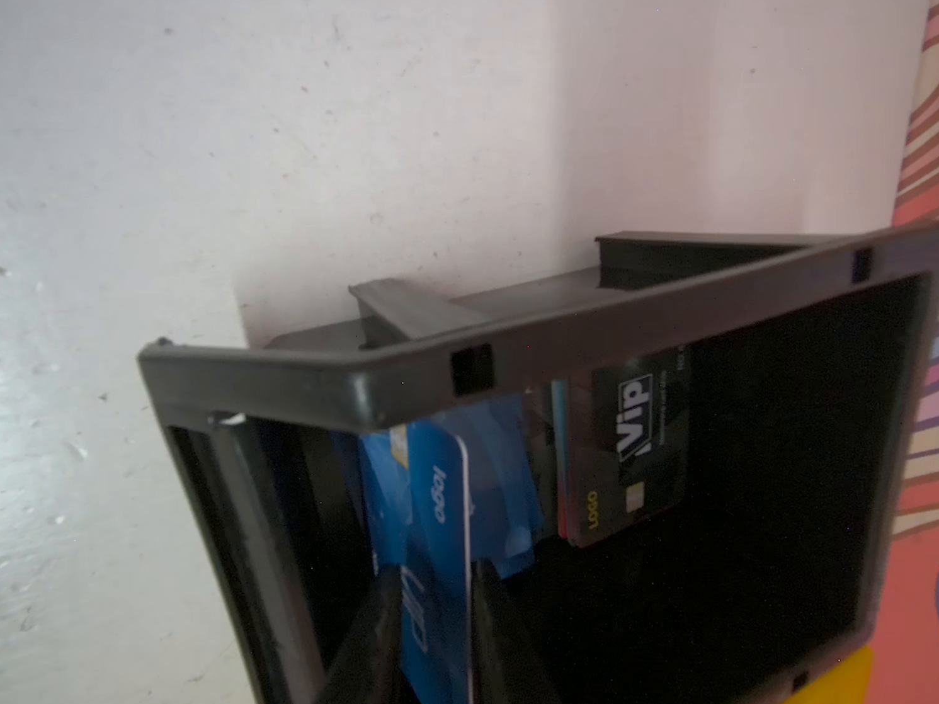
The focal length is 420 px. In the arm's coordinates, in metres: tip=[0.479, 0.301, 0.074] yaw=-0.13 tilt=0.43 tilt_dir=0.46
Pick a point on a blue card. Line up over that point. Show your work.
Blue card: pixel (434, 485)
Going straight down, the gripper lands at: (434, 586)
Error right in the image ≈ -0.001 m
Error up in the image ≈ 0.025 m
Image right, in the arm's axes = (cos(yaw), sin(yaw)) = (cos(-0.13), sin(-0.13)) = (0.992, -0.130)
Image up, in the arm's axes = (-sin(yaw), cos(yaw)) = (0.130, 0.992)
Move = error right × image right + error up × image up = -0.001 × (0.992, -0.130) + 0.025 × (0.130, 0.992) = (0.002, 0.025) m
New position = tip + move = (0.479, 0.301) + (0.002, 0.025) = (0.481, 0.326) m
Length of the move = √(0.002² + 0.025²) = 0.025 m
Lined up before the move (within 0.02 m)? 0.025 ≥ 0.02, so no
